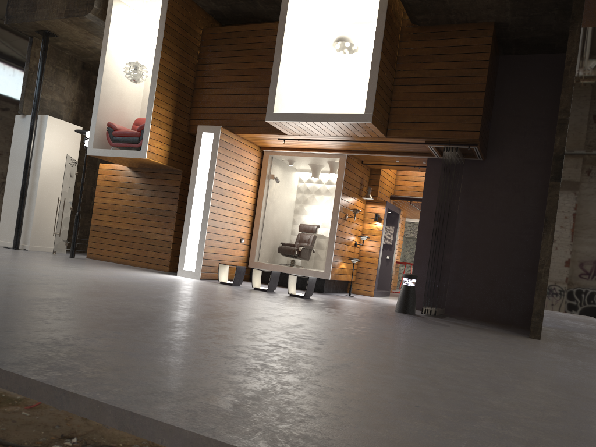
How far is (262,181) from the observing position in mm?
11768

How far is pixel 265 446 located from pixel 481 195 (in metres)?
8.88

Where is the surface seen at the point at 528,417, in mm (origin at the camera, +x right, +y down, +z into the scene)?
(1317, 963, 2950)

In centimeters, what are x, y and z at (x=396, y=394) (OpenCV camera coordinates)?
(59, 86, 306)

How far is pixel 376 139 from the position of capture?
9531 millimetres

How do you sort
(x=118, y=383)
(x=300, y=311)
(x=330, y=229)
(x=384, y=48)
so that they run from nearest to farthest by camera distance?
1. (x=118, y=383)
2. (x=300, y=311)
3. (x=384, y=48)
4. (x=330, y=229)

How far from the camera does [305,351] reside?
4.05m

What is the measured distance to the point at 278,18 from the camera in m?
11.1

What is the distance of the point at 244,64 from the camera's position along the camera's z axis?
10678 mm

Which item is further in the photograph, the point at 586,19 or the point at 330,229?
the point at 586,19

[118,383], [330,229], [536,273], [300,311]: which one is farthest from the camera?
[330,229]

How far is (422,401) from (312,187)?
10379mm

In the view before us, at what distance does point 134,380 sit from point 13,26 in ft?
40.4

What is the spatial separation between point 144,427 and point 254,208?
982 centimetres

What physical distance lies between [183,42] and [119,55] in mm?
1513

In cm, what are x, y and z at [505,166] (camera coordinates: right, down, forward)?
(392, -156, 973)

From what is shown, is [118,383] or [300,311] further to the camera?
[300,311]

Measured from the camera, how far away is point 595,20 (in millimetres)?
12735

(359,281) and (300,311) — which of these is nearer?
(300,311)

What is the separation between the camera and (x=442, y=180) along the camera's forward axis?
9.22 m

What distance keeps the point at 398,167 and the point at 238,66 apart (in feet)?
13.7

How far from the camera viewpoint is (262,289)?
9511 millimetres

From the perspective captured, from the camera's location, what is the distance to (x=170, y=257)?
11.1m
